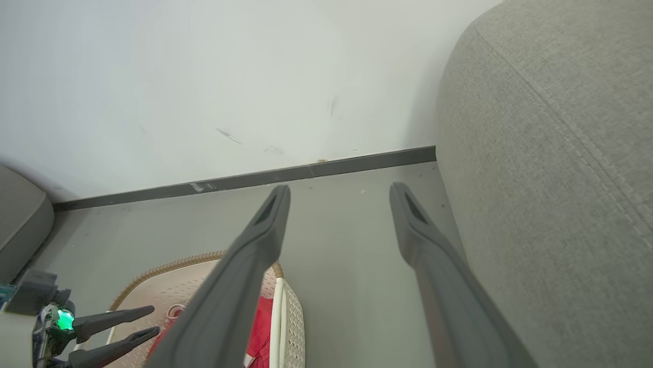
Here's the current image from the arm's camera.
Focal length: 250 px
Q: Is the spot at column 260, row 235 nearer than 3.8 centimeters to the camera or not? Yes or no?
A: no
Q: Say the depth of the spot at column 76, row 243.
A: 73.4 centimeters
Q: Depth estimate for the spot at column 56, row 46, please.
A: 42.5 centimeters
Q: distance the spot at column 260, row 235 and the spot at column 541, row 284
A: 17.9 centimeters
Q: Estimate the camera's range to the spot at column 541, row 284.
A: 15.4 centimeters
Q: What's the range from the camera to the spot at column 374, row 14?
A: 36.0 centimeters
